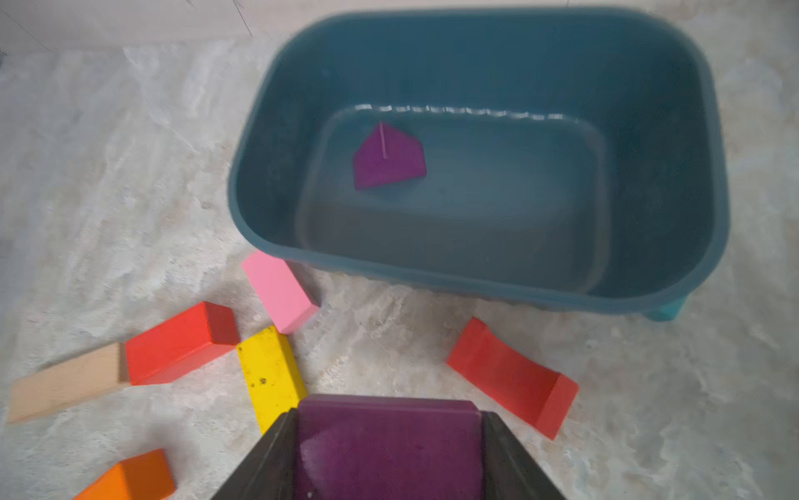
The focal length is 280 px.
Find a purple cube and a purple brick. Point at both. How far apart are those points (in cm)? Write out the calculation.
Purple cube: at (389, 157), depth ≈ 19.7 cm
Purple brick: at (389, 448), depth ≈ 8.6 cm
Difference in the image plane ≈ 12.1 cm
Depth difference = 19.7 − 8.6 = 11.1 cm
Straight-line distance = √(difference in the image plane² + depth difference²) = √(12.1² + 11.1²) = 16.4 cm
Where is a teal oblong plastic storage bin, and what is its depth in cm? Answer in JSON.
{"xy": [567, 207], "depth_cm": 19.4}
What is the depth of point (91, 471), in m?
0.20
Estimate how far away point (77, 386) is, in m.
0.20
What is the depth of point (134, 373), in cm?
18.0
